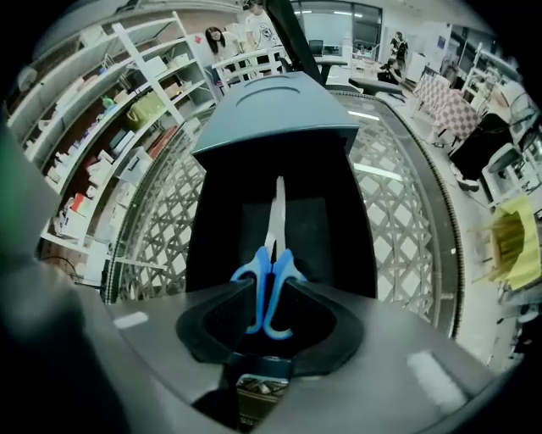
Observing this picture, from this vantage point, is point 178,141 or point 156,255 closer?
point 156,255

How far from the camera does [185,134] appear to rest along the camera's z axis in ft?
0.98

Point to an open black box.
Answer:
[340, 220]

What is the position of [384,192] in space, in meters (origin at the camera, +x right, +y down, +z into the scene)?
(0.152, -0.033, 0.136)

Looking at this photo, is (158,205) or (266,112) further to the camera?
(158,205)

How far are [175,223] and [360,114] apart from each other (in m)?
0.42

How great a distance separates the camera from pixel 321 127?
0.09 meters

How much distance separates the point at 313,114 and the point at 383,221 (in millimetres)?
141

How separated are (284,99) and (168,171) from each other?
0.943ft

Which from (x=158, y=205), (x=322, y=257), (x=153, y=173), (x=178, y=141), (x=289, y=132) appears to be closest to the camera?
(x=289, y=132)

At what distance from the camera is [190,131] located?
299 millimetres

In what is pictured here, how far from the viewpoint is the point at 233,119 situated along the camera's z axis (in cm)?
11.4

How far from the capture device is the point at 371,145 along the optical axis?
167 mm

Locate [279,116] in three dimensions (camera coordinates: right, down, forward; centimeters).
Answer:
(0.9, -9.2, 9.9)

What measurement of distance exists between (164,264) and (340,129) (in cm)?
27.0

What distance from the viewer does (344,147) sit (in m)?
0.10

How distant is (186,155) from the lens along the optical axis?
251 mm

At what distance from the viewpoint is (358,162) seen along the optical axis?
160 millimetres
